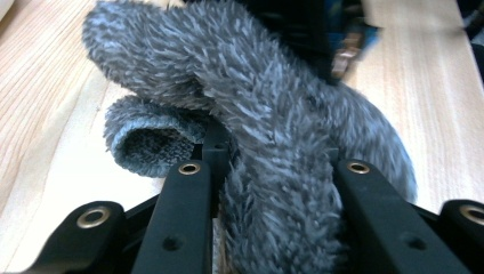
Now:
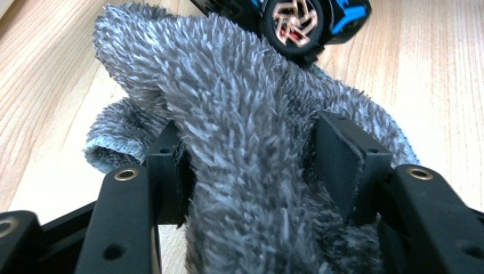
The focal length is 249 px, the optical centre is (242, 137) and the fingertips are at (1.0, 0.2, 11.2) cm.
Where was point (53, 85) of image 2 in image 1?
[39, 102]
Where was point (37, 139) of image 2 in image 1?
[25, 154]
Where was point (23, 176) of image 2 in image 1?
[12, 189]
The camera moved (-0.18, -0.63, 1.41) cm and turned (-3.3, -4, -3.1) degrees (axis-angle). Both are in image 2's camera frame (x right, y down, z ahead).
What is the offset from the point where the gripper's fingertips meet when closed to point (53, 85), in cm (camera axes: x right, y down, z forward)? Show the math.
In image 1: (39, 102)
Lens distortion: small
With the camera's turn undone = (39, 102) rotated by (3.3, 4, 3.1) degrees = (67, 79)
Parallax in x = 67 − 53 = 14 px
Pixels from centre = 67 − 242 = -175 px
Depth = (focal length × move right − pixels from centre × move ahead) / parallax = (249 × (-0.18) − (-175) × 1.41) / 14 = (-44.82 − (-246.75)) / 14 = 201.93 / 14 = 14.4 cm
Right of the camera ≈ -11.1 cm
Down from the camera ≈ -3.1 cm
Offset = (right, down, depth) − fingertips = (-11.1, -3.1, 14.4) − (1.0, 0.2, 11.2) = (-12.1, -3.3, 3.2) cm
Between the fingers? no
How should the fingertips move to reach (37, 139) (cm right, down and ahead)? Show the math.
In image 1: (25, 154)
Lens distortion: small
With the camera's turn undone = (25, 154) rotated by (3.3, 4, 3.1) degrees = (54, 128)
Parallax in x = 54 − 37 = 17 px
Pixels from centre = 54 − 242 = -188 px
Depth = (focal length × move right − pixels from centre × move ahead) / parallax = (249 × (-0.18) − (-188) × 1.41) / 17 = (-44.82 − (-265.08)) / 17 = 220.26 / 17 = 13.0 cm
Right of the camera ≈ -10.9 cm
Down from the camera ≈ 0.1 cm
Offset = (right, down, depth) − fingertips = (-10.9, 0.1, 13.0) − (1.0, 0.2, 11.2) = (-11.9, -0.1, 1.8) cm
Between the fingers? no
